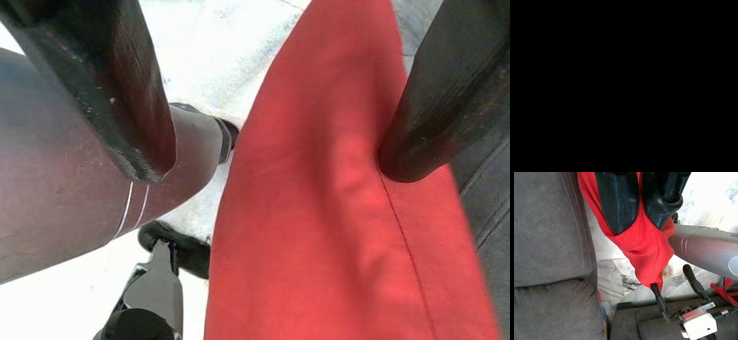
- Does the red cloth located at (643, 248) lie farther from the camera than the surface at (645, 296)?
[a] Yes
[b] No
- b
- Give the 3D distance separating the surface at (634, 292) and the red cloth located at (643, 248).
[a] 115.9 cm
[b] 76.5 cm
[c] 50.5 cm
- a
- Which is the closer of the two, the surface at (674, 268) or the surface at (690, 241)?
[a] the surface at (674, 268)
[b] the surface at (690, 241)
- b
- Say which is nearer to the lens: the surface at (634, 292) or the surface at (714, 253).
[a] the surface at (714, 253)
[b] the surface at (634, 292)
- a
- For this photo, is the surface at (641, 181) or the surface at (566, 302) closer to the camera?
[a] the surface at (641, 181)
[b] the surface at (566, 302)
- a
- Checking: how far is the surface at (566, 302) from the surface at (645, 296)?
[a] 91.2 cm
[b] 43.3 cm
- a
